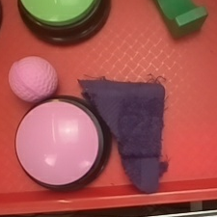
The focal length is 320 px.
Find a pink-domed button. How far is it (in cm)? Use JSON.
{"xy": [59, 142], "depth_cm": 26.7}
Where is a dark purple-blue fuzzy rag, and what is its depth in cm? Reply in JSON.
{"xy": [131, 130], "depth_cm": 28.7}
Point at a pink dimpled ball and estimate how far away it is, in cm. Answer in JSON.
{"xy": [33, 78], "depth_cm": 27.6}
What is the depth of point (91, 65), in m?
0.303
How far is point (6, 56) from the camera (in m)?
0.303
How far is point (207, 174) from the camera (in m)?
0.301
